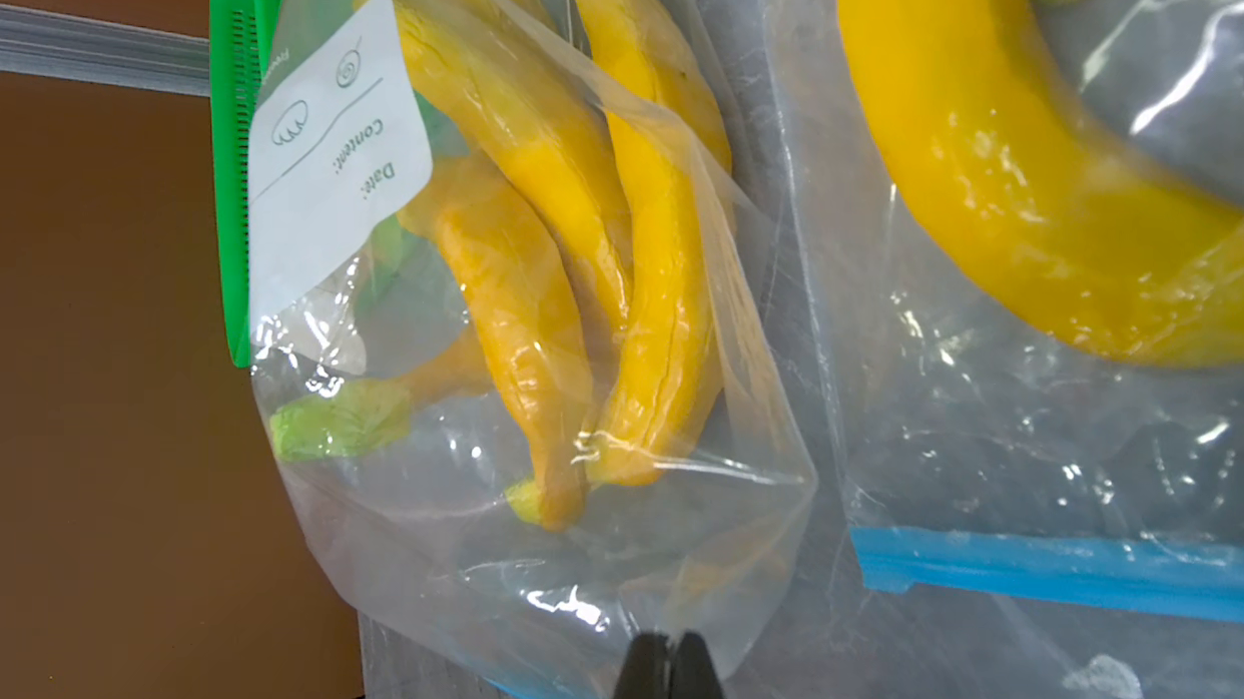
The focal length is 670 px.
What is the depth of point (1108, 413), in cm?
13.1
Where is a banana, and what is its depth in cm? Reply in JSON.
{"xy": [1153, 276], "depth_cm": 10.8}
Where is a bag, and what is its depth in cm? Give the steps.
Pixel: (512, 255)
Edges: (252, 258), (730, 181)
Apparent size = √((730 - 252)² + (258 - 181)²) = 484 px
Physical size ≈ 13.2 cm
Distance from the camera = focal length × physical size / apparent size = 670 × 13.2 / 484 = 18.3 cm
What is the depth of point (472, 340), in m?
0.176
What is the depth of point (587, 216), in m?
0.182
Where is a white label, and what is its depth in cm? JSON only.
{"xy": [339, 138], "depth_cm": 18.1}
